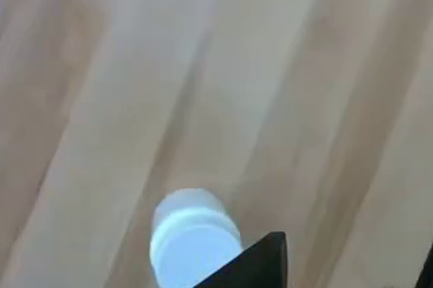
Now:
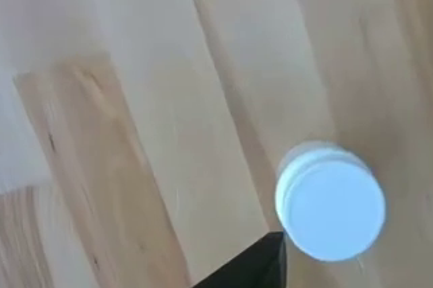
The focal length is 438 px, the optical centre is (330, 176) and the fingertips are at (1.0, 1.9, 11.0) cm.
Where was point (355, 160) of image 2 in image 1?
[237, 238]
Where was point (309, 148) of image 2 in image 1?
[204, 201]
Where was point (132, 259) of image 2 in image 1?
out of view
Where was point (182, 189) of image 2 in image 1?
[79, 157]
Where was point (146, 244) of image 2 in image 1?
[6, 180]
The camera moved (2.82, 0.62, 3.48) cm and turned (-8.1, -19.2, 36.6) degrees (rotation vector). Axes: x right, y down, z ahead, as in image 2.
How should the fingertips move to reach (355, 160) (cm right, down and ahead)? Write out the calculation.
Match in image 1: (237, 238)
Lens distortion: small
With the camera's turn undone = (237, 238) rotated by (8.1, 19.2, -36.6) degrees = (411, 176)
Shift in x = 411 - 355 = 56 px
Pixels from centre = 411 - 330 = 81 px
Depth = (focal length · move right - pixels from centre · move ahead) / shift = (438 · 2.82 - 81 · 3.48) / 56 = (1235.16 - 281.88) / 56 = 953.28 / 56 = 17.0 cm
Right of the camera = (x - centre x) · depth / focal length = (355 - 330) · 17.0 / 438 = 1.0 cm
Down from the camera = (y - centre y) · depth / focal length = (160 - 176) · 17.0 / 438 = -0.6 cm
From the fingertips = (right, down, depth) - fingertips = (1.0, -0.6, 17.0) - (1.0, 1.9, 11.0) = (0.0, -2.5, 6.0) cm
If I closed now, would that point be between the fingertips? no
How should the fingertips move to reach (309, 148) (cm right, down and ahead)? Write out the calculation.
Match in image 1: (204, 201)
Lens distortion: small
With the camera's turn undone = (204, 201) rotated by (8.1, 19.2, -36.6) degrees = (364, 166)
Shift in x = 364 - 309 = 55 px
Pixels from centre = 364 - 330 = 34 px
Depth = (focal length · move right - pixels from centre · move ahead) / shift = (438 · 2.82 - 34 · 3.48) / 55 = (1235.16 - 118.32) / 55 = 1116.84 / 55 = 20.3 cm
Right of the camera = (x - centre x) · depth / focal length = (309 - 330) · 20.3 / 438 = -1.0 cm
Down from the camera = (y - centre y) · depth / focal length = (148 - 176) · 20.3 / 438 = -1.3 cm
From the fingertips = (right, down, depth) - fingertips = (-1.0, -1.3, 20.3) - (1.0, 1.9, 11.0) = (-2.0, -3.2, 9.3) cm
If I closed now, would that point be between the fingertips? no
